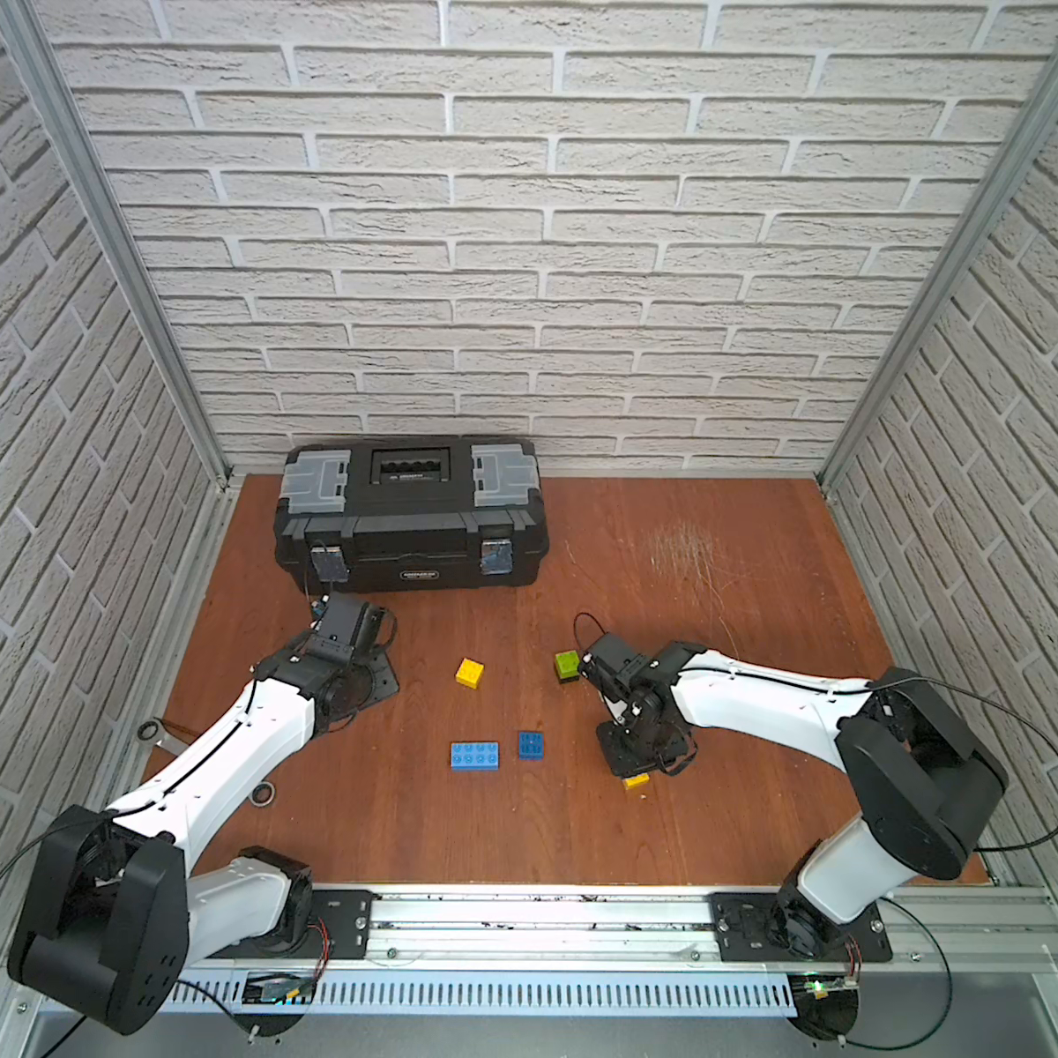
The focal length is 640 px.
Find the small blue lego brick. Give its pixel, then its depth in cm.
(532, 745), 88.2 cm
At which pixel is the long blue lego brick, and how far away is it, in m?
(466, 756), 0.872 m
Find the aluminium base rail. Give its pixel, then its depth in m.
(460, 931), 0.774 m
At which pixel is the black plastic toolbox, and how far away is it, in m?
(406, 515), 0.934 m
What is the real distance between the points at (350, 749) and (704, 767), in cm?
49.3
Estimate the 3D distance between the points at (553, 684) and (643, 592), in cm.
22.9
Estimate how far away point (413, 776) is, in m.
0.871
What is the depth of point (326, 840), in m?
0.823
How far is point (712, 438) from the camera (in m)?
1.207
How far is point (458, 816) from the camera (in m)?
0.839
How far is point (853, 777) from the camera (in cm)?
47.5
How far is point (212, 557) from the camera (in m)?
1.125
